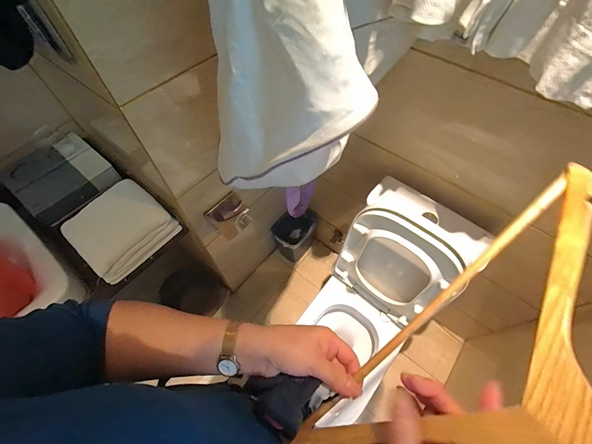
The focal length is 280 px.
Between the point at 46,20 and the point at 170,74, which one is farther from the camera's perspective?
the point at 170,74

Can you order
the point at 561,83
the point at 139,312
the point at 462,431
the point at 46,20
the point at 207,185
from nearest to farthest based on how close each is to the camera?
the point at 462,431 → the point at 139,312 → the point at 561,83 → the point at 46,20 → the point at 207,185

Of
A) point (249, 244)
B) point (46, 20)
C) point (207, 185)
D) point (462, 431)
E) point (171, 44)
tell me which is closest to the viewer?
point (462, 431)

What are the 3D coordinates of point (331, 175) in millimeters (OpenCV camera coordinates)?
(173, -230, 1379)

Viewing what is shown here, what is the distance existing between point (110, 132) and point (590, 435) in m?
1.283

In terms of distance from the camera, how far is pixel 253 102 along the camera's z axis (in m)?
0.324

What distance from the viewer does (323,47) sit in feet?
0.793

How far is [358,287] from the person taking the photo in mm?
1064

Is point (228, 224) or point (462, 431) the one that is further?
point (228, 224)

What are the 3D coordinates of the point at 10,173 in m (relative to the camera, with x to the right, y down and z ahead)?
(-0.925, -0.158, 0.911)

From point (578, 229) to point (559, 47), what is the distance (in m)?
0.281

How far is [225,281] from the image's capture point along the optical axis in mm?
1398

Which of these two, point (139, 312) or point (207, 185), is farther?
point (207, 185)

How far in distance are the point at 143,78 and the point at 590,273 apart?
1.164m

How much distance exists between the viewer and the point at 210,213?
0.939 meters

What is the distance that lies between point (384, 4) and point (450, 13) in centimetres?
14.3

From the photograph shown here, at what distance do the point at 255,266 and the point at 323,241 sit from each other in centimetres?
39.7

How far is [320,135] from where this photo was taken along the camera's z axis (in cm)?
28.6

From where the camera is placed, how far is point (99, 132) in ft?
3.263

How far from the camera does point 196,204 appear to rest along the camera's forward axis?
885 millimetres

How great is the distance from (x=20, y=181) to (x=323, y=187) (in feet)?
3.789

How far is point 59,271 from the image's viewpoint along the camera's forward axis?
0.872 m

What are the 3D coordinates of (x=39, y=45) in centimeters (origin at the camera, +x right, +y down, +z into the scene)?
(-49.7, -34.2, 54.5)
